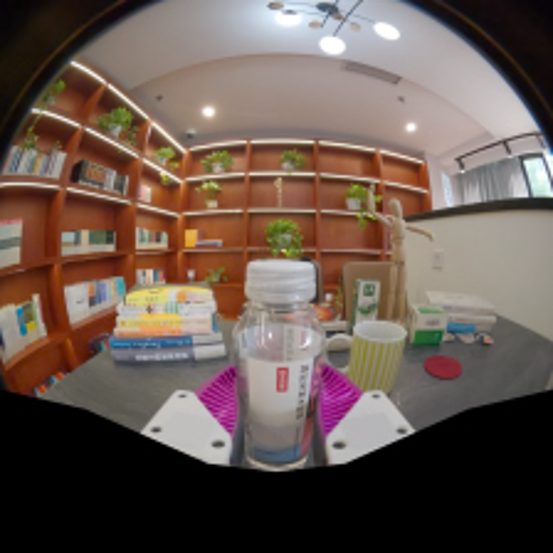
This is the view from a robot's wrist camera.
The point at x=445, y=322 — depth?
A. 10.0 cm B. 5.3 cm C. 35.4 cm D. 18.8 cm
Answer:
C
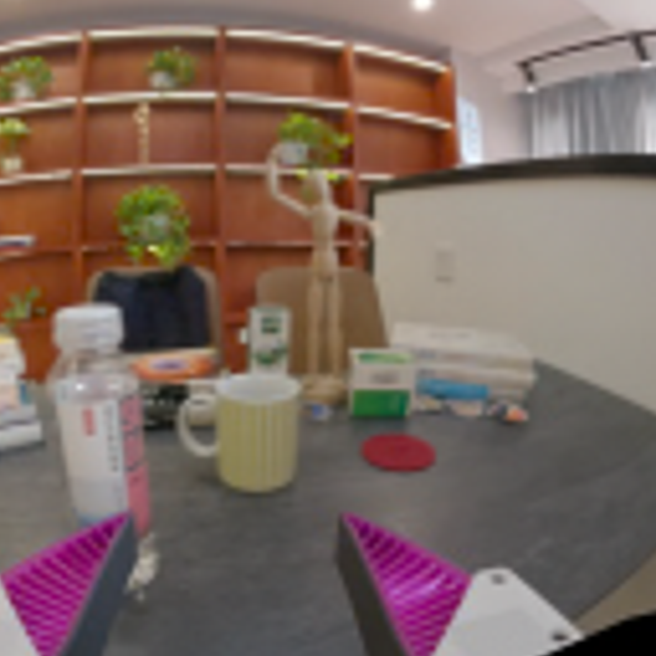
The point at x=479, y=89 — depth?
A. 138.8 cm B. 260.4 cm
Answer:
B
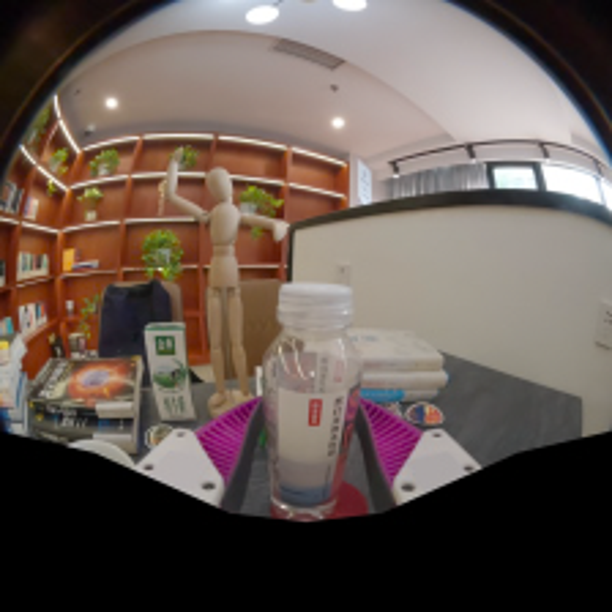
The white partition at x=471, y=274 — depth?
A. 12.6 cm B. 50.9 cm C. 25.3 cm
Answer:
B
